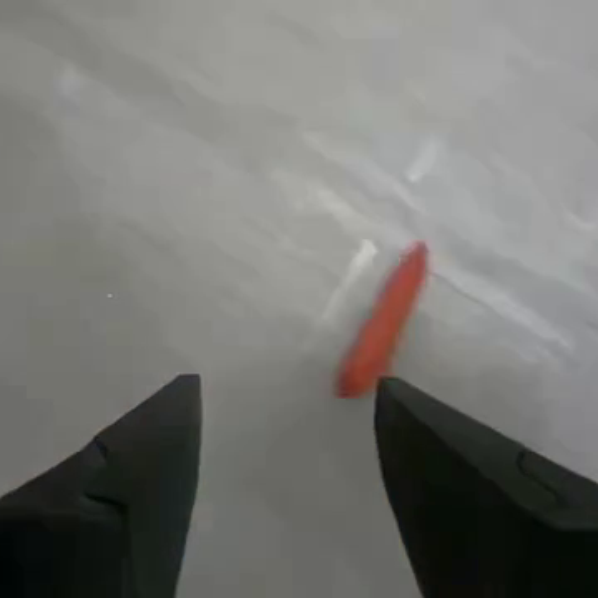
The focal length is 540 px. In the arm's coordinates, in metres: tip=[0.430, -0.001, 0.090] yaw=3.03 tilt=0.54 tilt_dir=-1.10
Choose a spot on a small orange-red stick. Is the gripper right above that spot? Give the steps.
Small orange-red stick: pixel (384, 319)
Spot straight below the gripper: (346, 373)
Error right in the picture: about 0.014 m
Error up in the picture: about 0.020 m
Picture right, in the arm's axes = (cos(yaw), sin(yaw)) = (cos(3.03), sin(3.03)) = (-0.994, 0.111)
Picture up, in the arm's axes = (-sin(yaw), cos(yaw)) = (-0.111, -0.994)
Move = error right * picture right + error up * picture up = 0.014 * (-0.994, 0.111) + 0.020 * (-0.111, -0.994) = (-0.016, -0.018) m
New position = tip + move = (0.430, -0.001) + (-0.016, -0.018) = (0.414, -0.019) m
Length of the move = sqrt((-0.016)^2 + (-0.018)^2) = 0.024 m
Lined up (within 0.02 m)? 0.024 >= 0.02, so no
